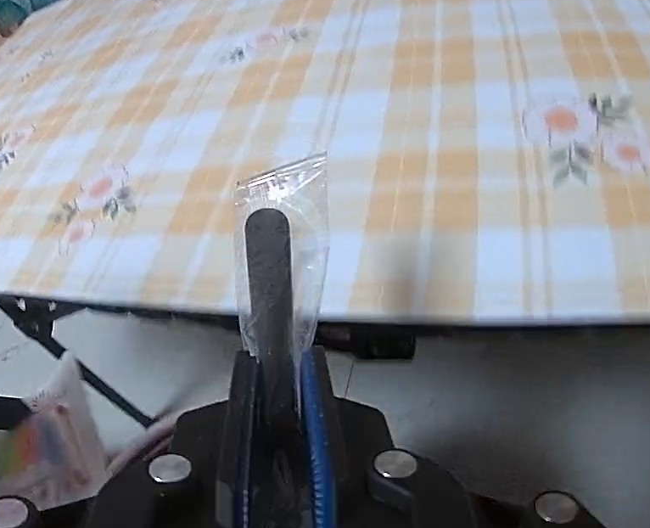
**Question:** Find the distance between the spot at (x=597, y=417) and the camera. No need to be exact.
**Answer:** Close to 23 inches.

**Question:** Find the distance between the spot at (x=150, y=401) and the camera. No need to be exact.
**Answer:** Close to 31 inches.

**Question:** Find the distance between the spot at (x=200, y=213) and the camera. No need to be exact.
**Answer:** Close to 10 inches.

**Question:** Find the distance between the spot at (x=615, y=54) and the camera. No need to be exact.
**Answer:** Close to 10 inches.

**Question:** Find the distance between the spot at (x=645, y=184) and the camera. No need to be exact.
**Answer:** Close to 8 inches.

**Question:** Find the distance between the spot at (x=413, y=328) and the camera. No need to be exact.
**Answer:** Close to 8 inches.

